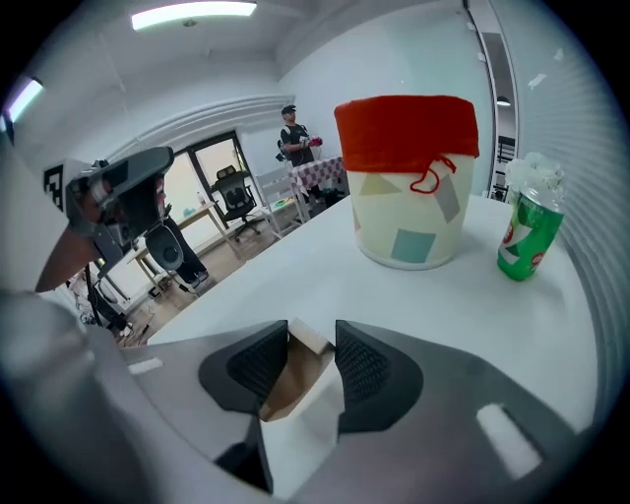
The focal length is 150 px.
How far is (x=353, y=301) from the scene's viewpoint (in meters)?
0.181

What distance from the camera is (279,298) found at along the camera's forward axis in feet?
0.706

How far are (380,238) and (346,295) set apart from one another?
0.292 ft

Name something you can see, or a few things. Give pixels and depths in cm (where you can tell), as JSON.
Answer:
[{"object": "container", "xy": [409, 212], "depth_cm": 13.9}, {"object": "tan wooden block", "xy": [293, 377]}]

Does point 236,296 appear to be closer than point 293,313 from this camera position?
No

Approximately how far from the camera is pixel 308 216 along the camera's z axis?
2086 mm

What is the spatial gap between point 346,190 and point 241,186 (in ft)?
6.079

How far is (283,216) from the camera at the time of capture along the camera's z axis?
267.8 cm

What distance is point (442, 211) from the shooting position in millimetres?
124

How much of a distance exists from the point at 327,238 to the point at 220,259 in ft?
7.418

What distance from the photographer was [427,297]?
152 mm

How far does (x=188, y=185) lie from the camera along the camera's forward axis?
6.779 feet

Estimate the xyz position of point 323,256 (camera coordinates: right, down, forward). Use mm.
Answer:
(18, 15, 269)

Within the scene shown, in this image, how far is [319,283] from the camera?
0.221 m

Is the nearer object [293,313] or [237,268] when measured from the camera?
[293,313]

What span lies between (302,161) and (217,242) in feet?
6.827

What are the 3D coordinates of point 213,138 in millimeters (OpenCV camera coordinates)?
(-1844, -2024, 2025)

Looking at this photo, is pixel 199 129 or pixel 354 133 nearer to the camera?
pixel 354 133
